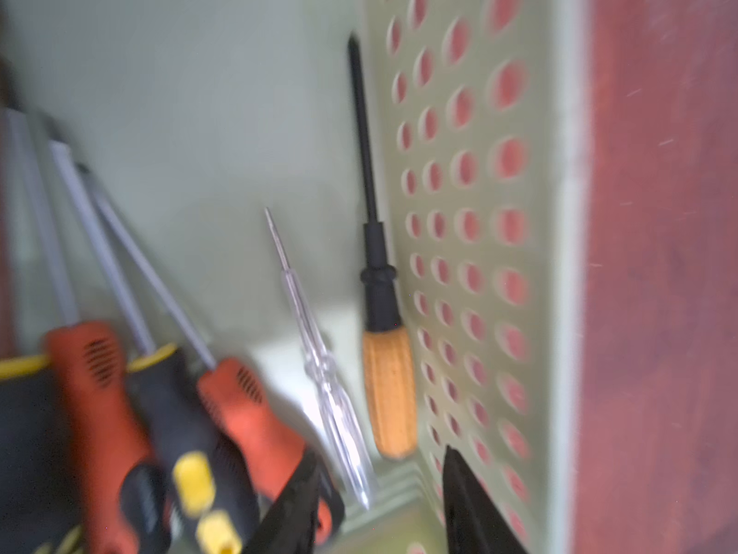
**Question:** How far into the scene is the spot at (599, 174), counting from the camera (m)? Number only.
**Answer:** 0.173

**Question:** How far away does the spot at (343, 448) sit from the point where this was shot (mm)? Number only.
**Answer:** 151

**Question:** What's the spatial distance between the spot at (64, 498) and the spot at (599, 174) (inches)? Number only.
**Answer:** 10.7

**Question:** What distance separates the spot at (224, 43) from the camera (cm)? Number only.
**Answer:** 11.2

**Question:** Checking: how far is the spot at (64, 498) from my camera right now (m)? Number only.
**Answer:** 0.106

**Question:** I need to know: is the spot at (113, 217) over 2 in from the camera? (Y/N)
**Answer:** Y

